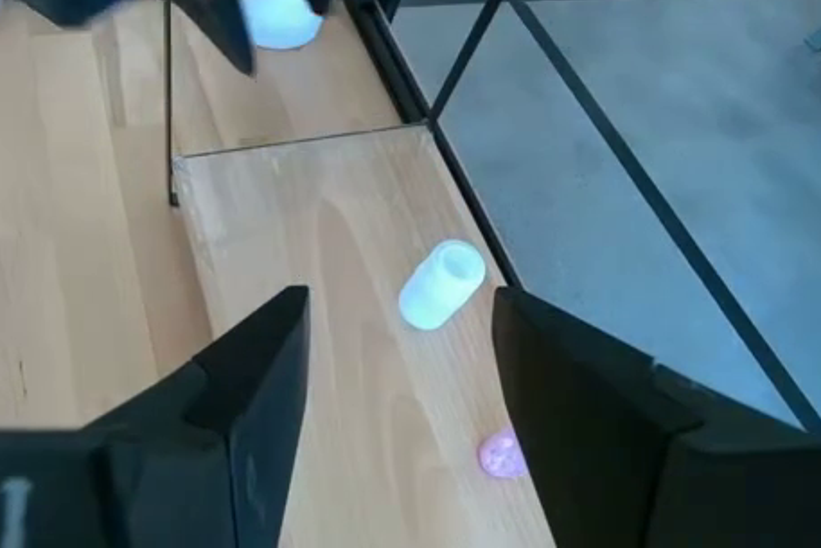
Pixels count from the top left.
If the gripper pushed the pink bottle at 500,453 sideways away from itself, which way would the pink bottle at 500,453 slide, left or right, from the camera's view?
right
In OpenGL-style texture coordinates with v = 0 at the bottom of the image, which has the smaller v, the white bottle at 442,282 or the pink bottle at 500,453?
the pink bottle
